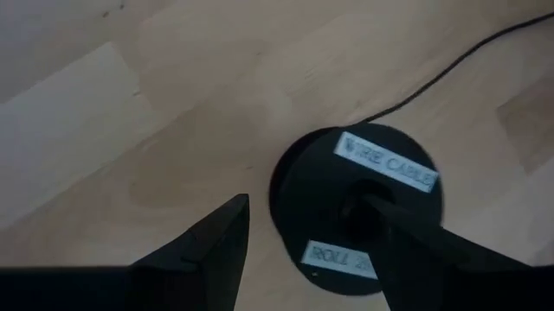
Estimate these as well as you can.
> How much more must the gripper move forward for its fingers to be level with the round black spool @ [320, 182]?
about 0.3 in
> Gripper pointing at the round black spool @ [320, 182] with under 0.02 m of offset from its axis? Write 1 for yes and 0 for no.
1
